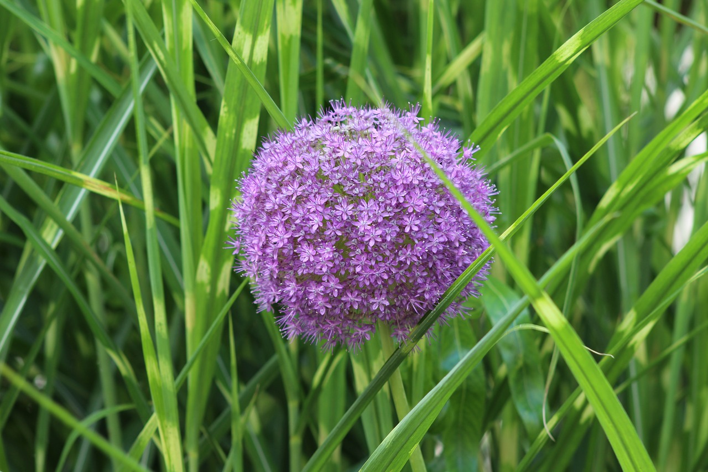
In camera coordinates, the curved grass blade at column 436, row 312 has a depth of 15 inches.
